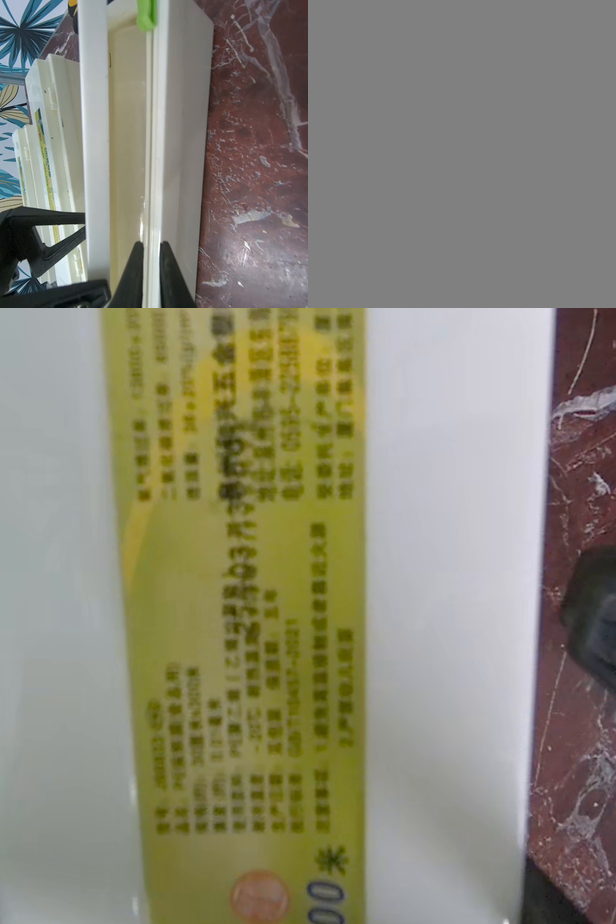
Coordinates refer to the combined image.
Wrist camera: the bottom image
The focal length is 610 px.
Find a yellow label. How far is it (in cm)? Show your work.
Location: (234, 465)
Edge pixels: (119, 535), (363, 535)
Size in pixels = 363 - 119 = 244 px
Real size ≈ 2.8 cm
Depth = focal length * real size / size in pixels = 610 * 2.8 / 244 = 7.0 cm
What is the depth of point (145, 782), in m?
0.08
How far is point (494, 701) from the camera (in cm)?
7.6
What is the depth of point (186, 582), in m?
0.07
